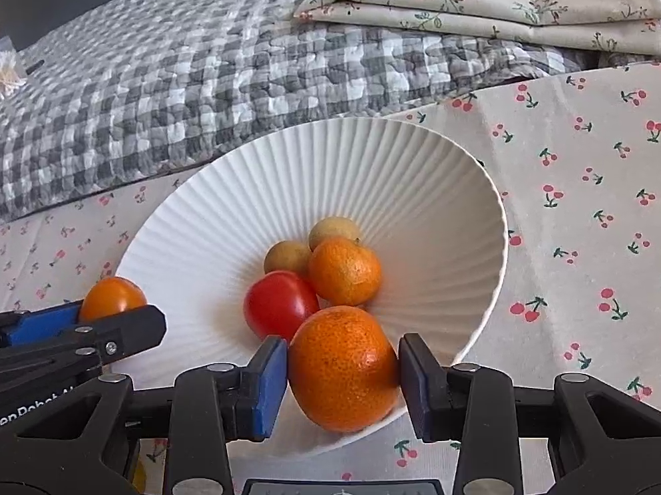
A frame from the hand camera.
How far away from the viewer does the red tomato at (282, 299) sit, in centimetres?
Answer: 23.4 centimetres
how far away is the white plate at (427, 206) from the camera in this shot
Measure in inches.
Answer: 10.3 inches
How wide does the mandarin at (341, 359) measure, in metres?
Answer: 0.030 metres
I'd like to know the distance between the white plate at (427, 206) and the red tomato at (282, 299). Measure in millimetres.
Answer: 90 millimetres
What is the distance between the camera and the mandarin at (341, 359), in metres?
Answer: 0.129 metres
